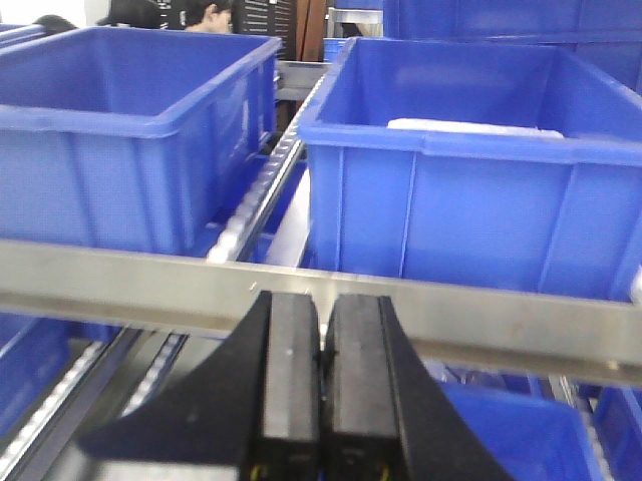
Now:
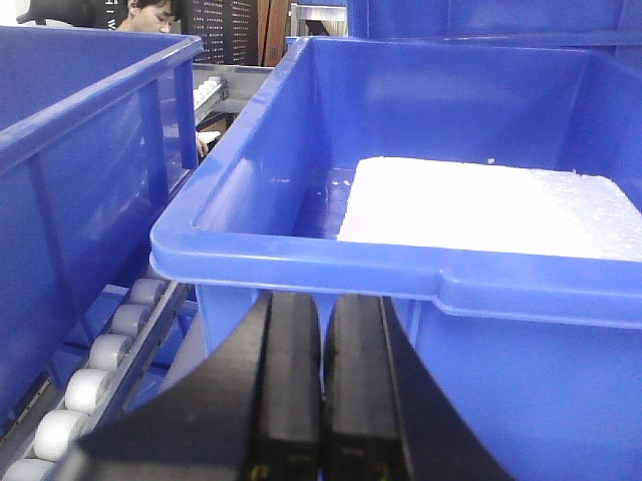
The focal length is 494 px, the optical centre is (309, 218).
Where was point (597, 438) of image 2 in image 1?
[507, 237]
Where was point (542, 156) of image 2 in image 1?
[523, 124]
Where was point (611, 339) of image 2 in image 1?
[505, 176]
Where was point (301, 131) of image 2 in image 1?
[350, 101]
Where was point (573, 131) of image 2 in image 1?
[545, 105]
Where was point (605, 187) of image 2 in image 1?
[553, 135]
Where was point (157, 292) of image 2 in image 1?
[259, 199]
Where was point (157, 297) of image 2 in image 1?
[260, 201]
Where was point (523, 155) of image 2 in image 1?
[509, 124]
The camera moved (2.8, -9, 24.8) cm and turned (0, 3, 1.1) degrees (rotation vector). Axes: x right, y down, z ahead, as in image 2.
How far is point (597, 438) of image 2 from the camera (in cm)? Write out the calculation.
In image 1: (507, 237)
Lens distortion: small
With the camera's turn undone = (507, 237) rotated by (0, -3, -1.1) degrees = (478, 233)
Parallax in y = 233 - 438 = -205 px
Pixels from centre = 233 - 218 = 15 px
Depth = (focal length × move down - pixels from centre × move ahead) / parallax = (494 × (-9) - 15 × 24.8) / (-205) = (-4446 - 372) / (-205) = -4818 / (-205) = 23.5 cm
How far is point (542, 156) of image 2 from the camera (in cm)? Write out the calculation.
In image 1: (523, 124)
Lens distortion: small
With the camera's turn undone = (523, 124) rotated by (0, -3, -1.1) degrees = (491, 122)
Parallax in x = 491 - 542 = -51 px
Pixels from centre = 491 - 309 = 182 px
Depth = (focal length × move right - pixels from centre × move ahead) / parallax = (494 × 2.8 - 182 × 24.8) / (-51) = (1383.2 - 4513.6) / (-51) = -3130.4 / (-51) = 61.4 cm
